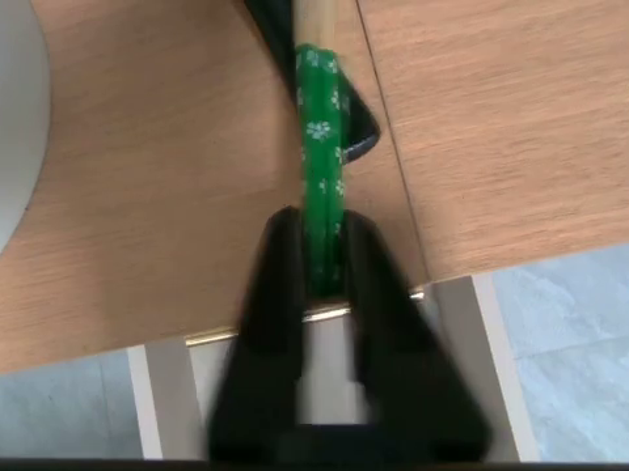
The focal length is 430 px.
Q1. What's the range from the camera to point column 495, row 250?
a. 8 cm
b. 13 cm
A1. b

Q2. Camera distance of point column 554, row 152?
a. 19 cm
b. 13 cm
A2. b

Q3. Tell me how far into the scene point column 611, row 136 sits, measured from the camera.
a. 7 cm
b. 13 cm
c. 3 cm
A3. b

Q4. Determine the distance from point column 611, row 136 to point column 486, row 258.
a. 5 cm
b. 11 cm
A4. a

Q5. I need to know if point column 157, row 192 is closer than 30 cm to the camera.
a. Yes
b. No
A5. a

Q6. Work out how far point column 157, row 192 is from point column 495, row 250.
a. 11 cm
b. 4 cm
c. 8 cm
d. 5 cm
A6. a

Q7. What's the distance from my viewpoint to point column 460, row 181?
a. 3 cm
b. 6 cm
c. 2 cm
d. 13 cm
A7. d

